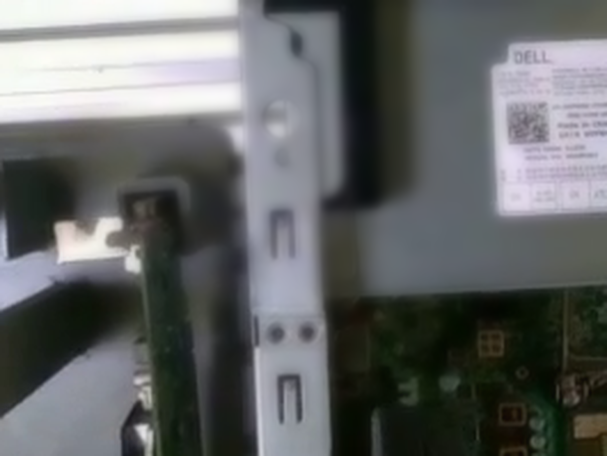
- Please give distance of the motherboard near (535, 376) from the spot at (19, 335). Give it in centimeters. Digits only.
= 20
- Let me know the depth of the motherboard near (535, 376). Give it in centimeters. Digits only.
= 37
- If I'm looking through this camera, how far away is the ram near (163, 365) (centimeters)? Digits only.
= 31
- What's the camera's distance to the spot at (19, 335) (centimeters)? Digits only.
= 31
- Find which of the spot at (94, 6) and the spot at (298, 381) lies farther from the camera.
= spot at (94, 6)
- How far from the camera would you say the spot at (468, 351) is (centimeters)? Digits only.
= 36
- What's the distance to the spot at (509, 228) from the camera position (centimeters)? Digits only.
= 22
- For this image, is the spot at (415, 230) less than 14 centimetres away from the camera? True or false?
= false
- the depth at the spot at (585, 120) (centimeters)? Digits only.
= 22
